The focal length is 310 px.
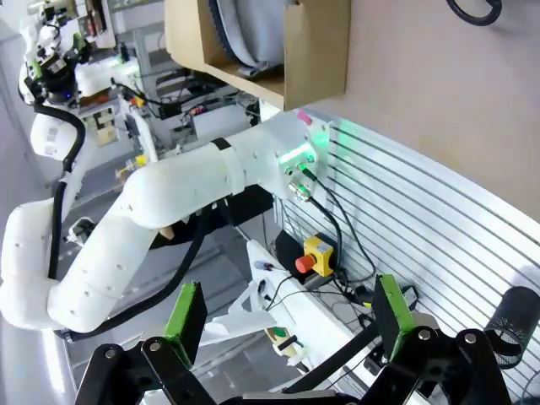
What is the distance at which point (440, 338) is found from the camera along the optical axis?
8.8 cm

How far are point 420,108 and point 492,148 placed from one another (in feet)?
0.240

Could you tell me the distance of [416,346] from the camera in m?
0.085

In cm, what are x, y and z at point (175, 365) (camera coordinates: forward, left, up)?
(8.6, 3.0, -5.0)

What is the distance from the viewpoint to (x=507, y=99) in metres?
0.175

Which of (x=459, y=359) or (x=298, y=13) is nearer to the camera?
(x=459, y=359)

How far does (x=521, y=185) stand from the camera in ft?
0.644

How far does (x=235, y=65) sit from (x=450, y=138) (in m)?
0.237

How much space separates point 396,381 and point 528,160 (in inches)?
8.68

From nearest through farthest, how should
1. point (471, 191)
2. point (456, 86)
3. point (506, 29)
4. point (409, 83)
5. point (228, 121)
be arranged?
point (506, 29) → point (456, 86) → point (409, 83) → point (471, 191) → point (228, 121)

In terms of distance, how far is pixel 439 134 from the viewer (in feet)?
0.782

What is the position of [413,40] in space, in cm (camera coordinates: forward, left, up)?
(21.0, -11.8, 13.9)

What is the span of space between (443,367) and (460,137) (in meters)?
0.211

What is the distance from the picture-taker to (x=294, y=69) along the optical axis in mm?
240

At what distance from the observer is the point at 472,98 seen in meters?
0.198

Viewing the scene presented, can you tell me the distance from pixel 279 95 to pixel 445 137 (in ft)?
0.495

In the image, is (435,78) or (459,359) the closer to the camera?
(459,359)

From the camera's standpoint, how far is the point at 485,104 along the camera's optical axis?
191 millimetres

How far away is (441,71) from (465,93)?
0.026 metres

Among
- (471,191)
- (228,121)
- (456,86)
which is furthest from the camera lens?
(228,121)

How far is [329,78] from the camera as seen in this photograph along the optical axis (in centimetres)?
27.1

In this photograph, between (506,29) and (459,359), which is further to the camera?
(506,29)

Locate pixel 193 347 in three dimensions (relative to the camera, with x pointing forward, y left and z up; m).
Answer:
(0.112, 0.030, -0.055)
